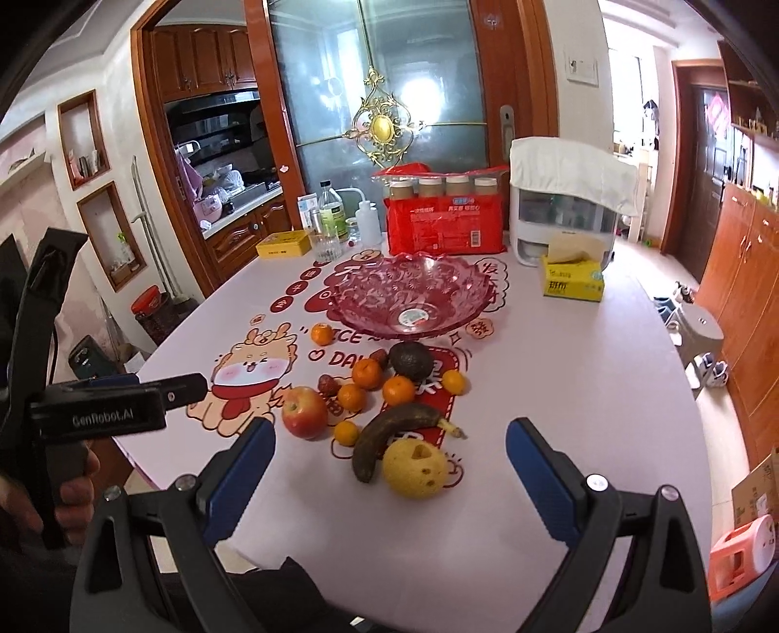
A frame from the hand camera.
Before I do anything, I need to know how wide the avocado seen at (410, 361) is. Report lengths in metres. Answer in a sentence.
The real-world width of the avocado seen at (410, 361) is close to 0.071 meters.
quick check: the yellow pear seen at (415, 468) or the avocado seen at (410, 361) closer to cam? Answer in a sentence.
Measured from the camera, the closer of the yellow pear seen at (415, 468) and the avocado seen at (410, 361) is the yellow pear.
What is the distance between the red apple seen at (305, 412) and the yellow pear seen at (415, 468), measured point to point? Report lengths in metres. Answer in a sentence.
Going straight from the red apple seen at (305, 412) to the yellow pear seen at (415, 468) covers 0.159 meters.
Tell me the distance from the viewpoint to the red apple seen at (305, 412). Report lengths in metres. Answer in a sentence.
The range from the camera to the red apple seen at (305, 412) is 0.356 meters.
